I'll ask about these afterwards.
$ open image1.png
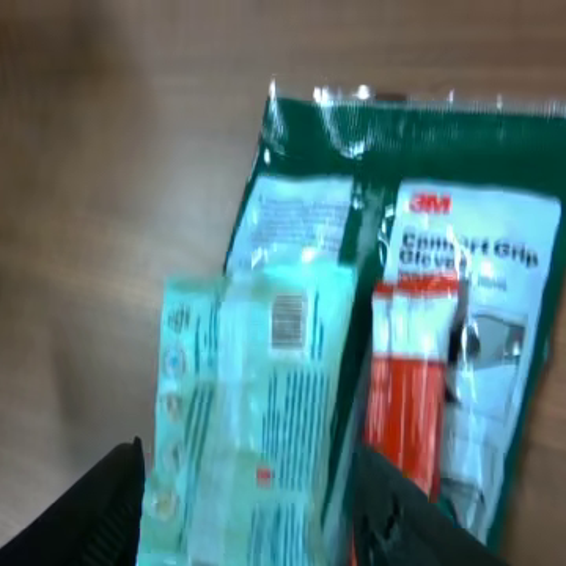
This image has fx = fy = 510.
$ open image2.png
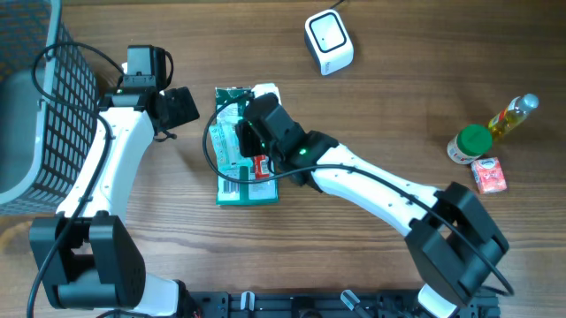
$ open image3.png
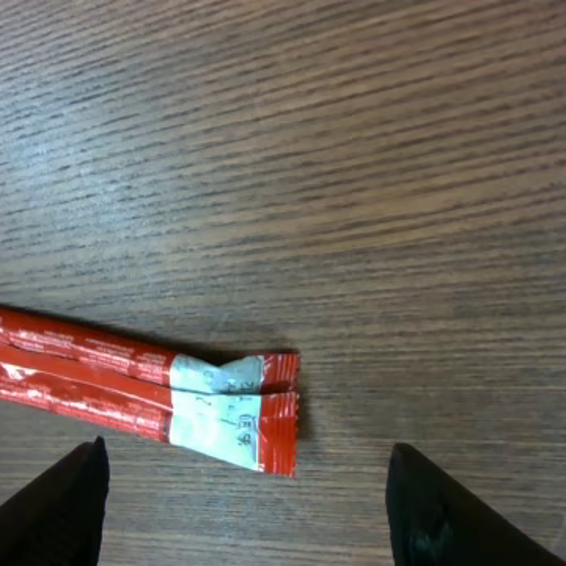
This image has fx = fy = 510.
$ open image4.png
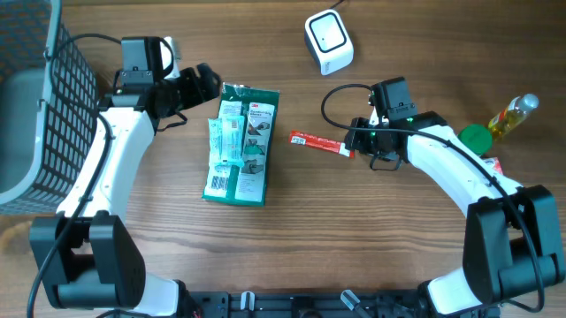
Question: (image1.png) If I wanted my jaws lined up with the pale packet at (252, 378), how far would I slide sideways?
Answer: Right 0.2 centimeters.

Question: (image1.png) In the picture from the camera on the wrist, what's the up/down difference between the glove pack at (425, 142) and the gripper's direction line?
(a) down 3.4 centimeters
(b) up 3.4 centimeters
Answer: b

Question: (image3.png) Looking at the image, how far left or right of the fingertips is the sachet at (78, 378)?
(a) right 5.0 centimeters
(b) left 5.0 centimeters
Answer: b

